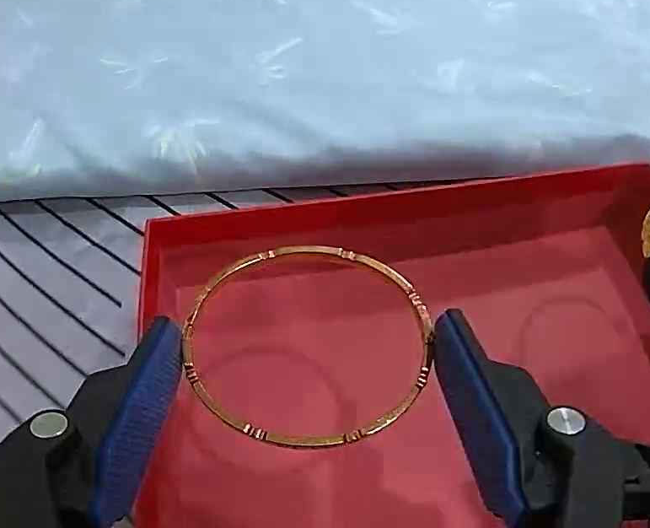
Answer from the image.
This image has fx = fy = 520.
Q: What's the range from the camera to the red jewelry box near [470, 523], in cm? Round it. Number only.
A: 18
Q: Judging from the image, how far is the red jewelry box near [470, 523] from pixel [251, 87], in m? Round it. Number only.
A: 0.23
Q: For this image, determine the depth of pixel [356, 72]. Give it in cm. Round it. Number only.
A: 27
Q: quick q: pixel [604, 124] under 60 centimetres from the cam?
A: Yes.
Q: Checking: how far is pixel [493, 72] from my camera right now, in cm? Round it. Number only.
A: 28
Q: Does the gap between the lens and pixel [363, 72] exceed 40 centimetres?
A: No.
